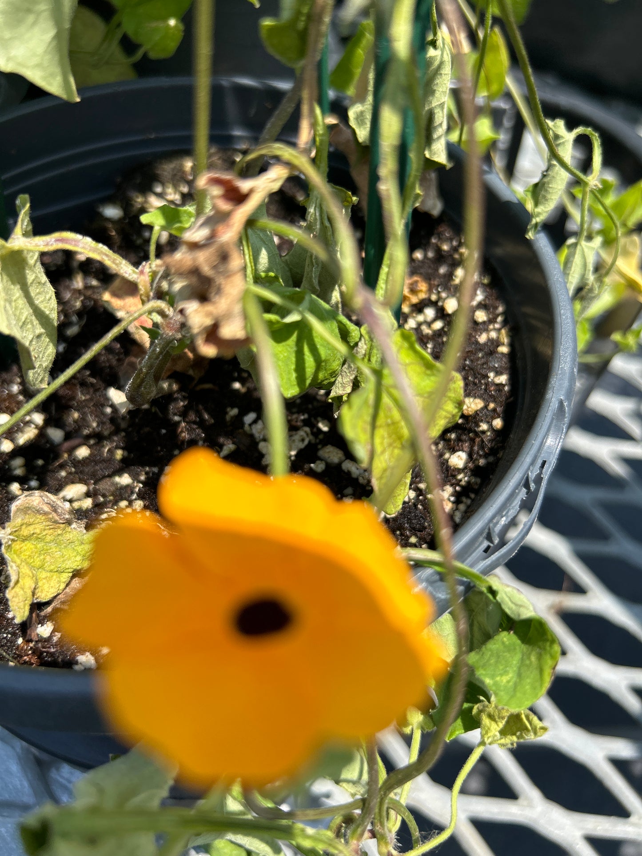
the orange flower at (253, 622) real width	38 mm
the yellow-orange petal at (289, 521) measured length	30 mm
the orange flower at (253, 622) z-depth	126 mm
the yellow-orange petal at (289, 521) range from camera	115 mm
